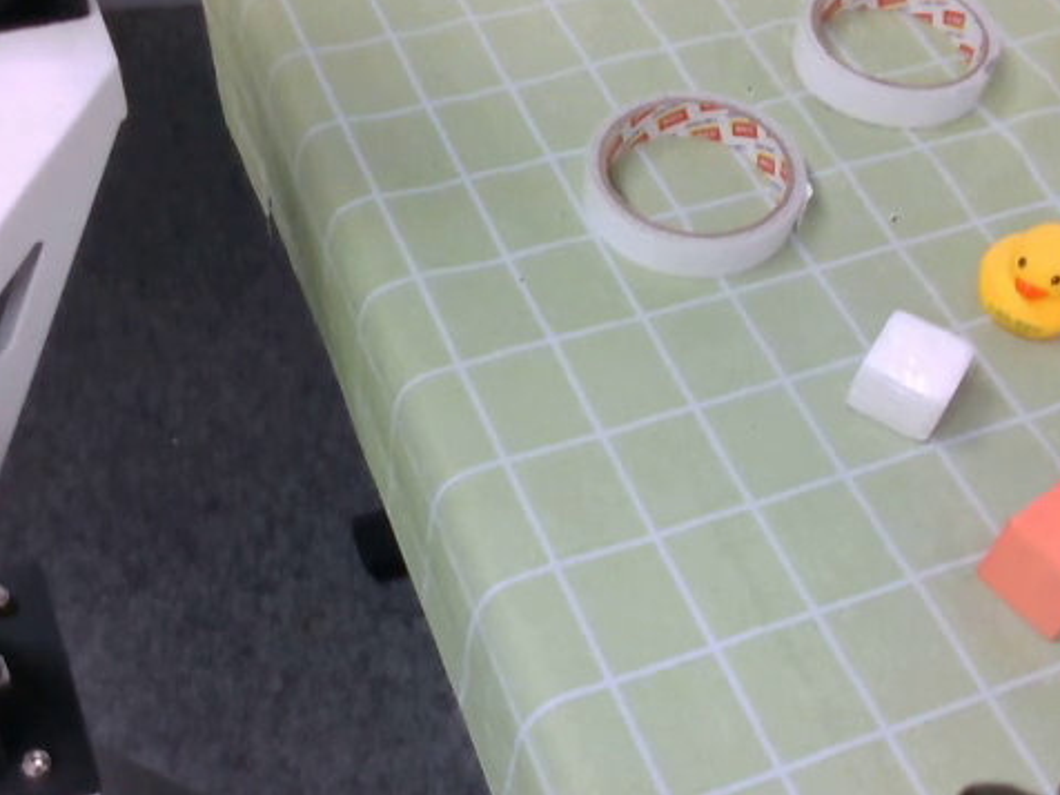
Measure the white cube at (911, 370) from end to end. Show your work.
Physical size ≈ 4.1 cm
Opposite edges: (886, 423), (934, 325)
Size in the image = sqrt((934 - 886)^2 + (423 - 325)^2) = 109 px
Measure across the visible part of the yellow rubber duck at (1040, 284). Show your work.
Physical size ≈ 4.2 cm
Opposite edges: (1021, 234), (1058, 332)
Size in the image = sqrt((1058 - 1021)^2 + (332 - 234)^2) = 105 px
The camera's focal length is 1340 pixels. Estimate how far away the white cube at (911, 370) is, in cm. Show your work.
Distance from the camera = focal length * physical size / size in the image = 1340 * 4.1 / 109 = 50.4 cm
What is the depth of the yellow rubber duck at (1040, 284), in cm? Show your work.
Distance from the camera = focal length * physical size / size in the image = 1340 * 4.2 / 105 = 53.6 cm
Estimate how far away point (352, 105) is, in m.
0.609
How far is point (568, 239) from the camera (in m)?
0.572
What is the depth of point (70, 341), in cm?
138.0
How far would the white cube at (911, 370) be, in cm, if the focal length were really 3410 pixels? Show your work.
Distance from the camera = focal length * physical size / size in the image = 3410 * 4.1 / 109 = 128.3 cm
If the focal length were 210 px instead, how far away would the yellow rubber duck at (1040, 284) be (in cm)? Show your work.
Distance from the camera = focal length * physical size / size in the image = 210 * 4.2 / 105 = 8.4 cm
